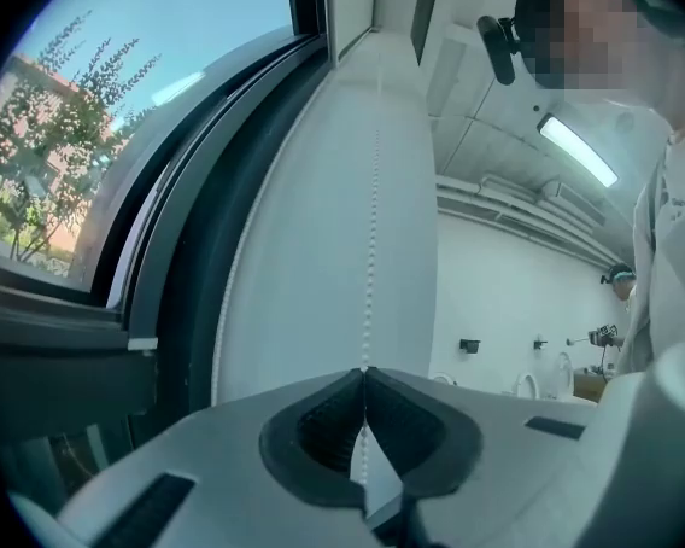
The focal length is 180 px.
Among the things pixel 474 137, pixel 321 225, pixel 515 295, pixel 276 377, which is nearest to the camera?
pixel 276 377

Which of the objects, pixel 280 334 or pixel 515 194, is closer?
pixel 280 334

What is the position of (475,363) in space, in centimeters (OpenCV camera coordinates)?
(129.9, 88.1, 139.4)

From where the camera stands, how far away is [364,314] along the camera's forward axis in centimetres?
17.2

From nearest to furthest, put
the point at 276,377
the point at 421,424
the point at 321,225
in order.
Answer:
the point at 421,424 → the point at 276,377 → the point at 321,225

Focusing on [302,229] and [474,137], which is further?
[474,137]

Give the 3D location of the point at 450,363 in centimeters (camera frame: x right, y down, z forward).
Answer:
(101.4, 85.2, 143.1)

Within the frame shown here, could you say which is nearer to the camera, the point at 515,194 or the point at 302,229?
the point at 302,229

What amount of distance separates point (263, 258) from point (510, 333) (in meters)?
2.35

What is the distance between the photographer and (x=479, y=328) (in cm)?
150.0

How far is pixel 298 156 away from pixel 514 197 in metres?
2.29

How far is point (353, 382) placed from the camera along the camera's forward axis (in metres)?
0.09

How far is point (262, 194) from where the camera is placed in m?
0.22

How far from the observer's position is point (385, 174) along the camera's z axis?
0.21 metres

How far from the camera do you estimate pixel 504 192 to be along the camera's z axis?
4.561 ft

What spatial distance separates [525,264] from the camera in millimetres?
1646

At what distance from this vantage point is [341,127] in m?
0.24

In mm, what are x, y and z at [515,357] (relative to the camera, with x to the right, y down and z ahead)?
(1845, 892, 1343)

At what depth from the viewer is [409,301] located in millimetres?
170

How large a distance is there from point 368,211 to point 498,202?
2213 mm

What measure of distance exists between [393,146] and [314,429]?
0.31 m

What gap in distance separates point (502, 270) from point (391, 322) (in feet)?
7.63

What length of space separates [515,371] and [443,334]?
101.2 cm
